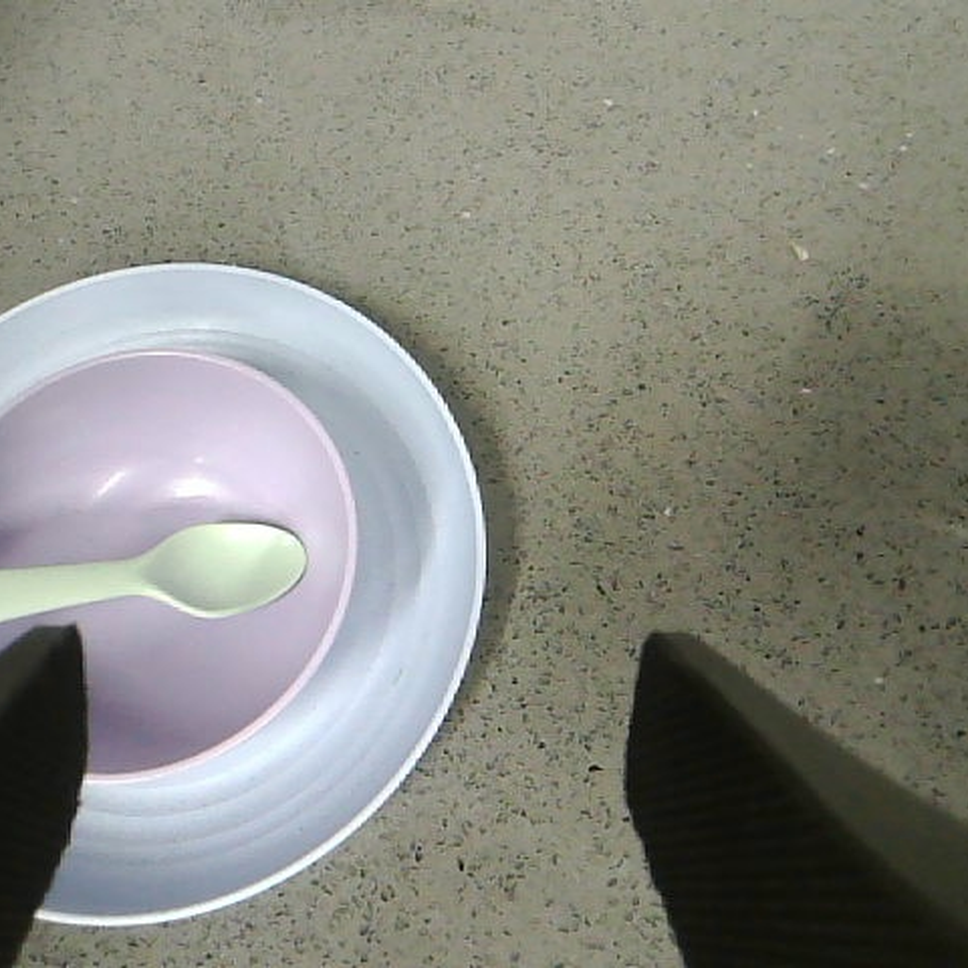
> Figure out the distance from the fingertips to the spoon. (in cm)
22.1 centimeters, roughly.
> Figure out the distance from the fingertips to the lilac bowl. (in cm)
24.9 centimeters, roughly.
